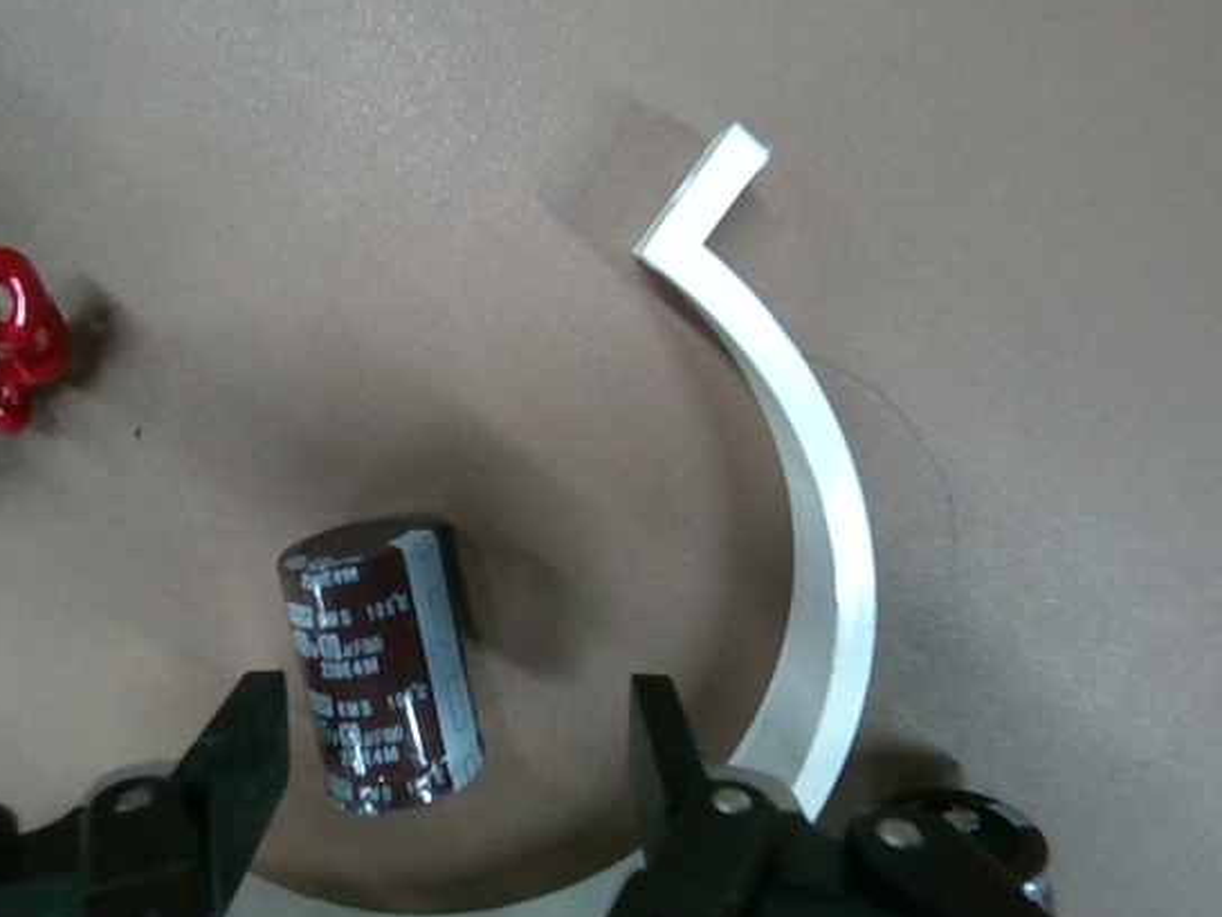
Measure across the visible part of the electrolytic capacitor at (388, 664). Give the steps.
True span ≈ 2.8 cm
Opposite edges: (306, 681), (463, 650)
Apparent span = √((463 − 306)² + (681 − 650)²) = 160 px
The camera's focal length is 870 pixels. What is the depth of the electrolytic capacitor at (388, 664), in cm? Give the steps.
Distance from the camera = focal length × true span / apparent span = 870 × 2.8 / 160 = 15.2 cm
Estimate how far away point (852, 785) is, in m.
0.179
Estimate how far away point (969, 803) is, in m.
0.172
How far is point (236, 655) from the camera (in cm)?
17.7
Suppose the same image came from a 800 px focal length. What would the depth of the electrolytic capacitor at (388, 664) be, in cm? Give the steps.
Distance from the camera = focal length × true span / apparent span = 800 × 2.8 / 160 = 14.0 cm
